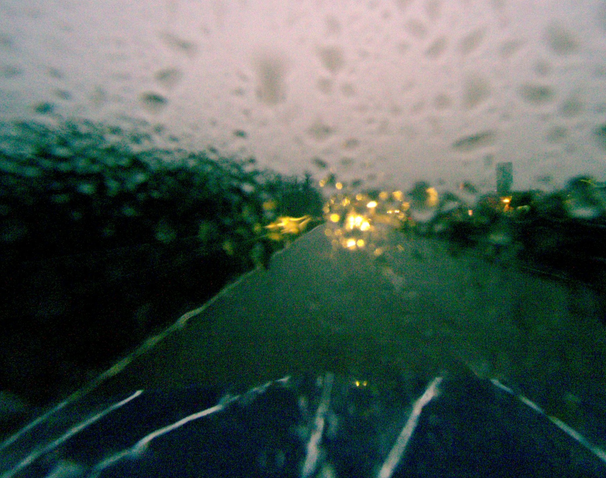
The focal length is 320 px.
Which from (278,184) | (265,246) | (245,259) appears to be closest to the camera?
(245,259)

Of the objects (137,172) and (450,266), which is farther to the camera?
(137,172)

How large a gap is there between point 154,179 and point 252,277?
4914cm

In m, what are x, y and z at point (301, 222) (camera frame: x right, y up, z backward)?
(-0.07, 1.74, -33.95)

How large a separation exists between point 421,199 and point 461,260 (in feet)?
162

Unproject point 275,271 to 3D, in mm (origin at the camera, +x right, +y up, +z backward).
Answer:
(-799, -986, -9994)

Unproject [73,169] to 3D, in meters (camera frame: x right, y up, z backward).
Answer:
(-33.42, 10.30, -49.76)

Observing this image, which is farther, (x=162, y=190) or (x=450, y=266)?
(x=162, y=190)

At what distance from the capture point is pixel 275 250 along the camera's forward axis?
51.4 feet

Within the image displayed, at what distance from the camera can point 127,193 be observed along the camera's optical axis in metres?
49.4

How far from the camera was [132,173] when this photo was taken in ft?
168

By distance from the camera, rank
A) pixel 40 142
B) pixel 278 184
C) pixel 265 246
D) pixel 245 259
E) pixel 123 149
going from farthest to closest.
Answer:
pixel 40 142, pixel 123 149, pixel 278 184, pixel 265 246, pixel 245 259

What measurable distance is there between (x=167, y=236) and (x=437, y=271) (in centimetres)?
3922

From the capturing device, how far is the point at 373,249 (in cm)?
1458

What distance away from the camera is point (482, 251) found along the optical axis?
1179 cm

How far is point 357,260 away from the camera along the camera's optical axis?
11.3 metres

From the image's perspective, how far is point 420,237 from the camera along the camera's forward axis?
19658 mm

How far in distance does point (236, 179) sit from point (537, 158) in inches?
2920

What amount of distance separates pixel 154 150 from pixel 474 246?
185ft

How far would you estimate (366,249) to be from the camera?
14.5m

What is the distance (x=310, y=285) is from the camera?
7.75 m

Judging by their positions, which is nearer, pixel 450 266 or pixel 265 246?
pixel 450 266

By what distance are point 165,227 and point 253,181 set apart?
24.5 metres
